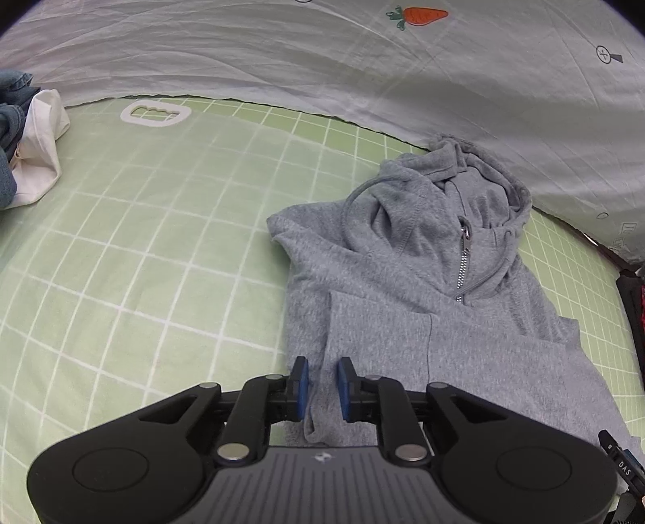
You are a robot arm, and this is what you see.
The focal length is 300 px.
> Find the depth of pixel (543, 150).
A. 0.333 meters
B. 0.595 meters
A. 0.333 meters
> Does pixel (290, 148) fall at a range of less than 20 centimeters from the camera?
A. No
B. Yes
A. No
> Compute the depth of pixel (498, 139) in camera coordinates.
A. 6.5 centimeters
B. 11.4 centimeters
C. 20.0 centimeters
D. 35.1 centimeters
D. 35.1 centimeters
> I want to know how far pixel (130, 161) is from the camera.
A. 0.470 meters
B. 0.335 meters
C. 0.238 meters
C. 0.238 meters
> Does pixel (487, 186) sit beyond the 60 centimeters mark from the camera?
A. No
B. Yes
A. No
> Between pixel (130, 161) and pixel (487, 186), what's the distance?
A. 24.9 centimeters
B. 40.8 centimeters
B. 40.8 centimeters
